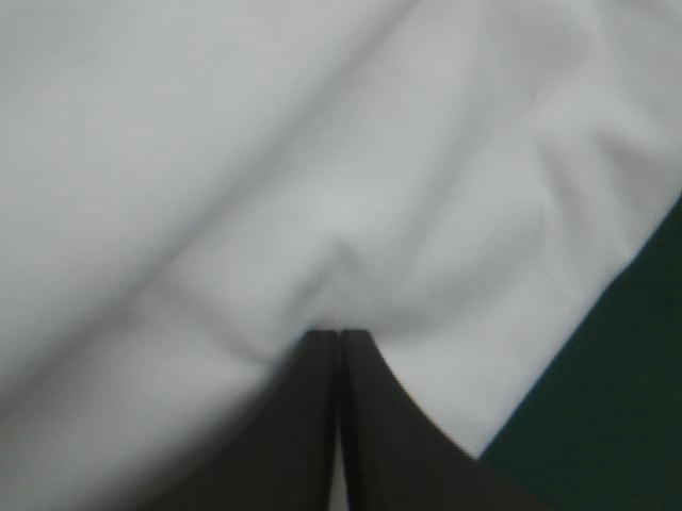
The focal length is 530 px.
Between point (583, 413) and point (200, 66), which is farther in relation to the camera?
point (583, 413)

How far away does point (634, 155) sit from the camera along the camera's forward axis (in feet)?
0.527

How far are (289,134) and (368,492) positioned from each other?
0.074 m

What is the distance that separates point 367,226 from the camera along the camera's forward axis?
12.0cm

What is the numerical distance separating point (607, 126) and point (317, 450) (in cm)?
13.3

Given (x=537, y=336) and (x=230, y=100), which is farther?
(x=537, y=336)

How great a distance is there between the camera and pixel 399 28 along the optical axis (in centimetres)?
12.8

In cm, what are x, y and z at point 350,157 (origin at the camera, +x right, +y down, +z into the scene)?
(0.3, -1.7, 12.2)

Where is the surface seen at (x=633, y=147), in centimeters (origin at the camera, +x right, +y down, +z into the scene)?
(8.9, -2.5, 16.0)

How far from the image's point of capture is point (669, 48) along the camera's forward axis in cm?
16.9

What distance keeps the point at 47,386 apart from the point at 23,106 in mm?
48

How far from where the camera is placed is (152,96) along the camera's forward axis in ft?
0.309

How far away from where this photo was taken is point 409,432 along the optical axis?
0.250 ft

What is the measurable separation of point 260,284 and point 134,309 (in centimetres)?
2.4

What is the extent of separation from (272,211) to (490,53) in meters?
0.075

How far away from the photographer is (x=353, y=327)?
0.122 meters

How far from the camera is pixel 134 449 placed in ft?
0.327

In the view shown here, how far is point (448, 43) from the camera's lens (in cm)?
13.4

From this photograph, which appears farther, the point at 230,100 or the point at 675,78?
the point at 675,78

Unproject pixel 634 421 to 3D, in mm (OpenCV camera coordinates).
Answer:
(76, 49, 135)
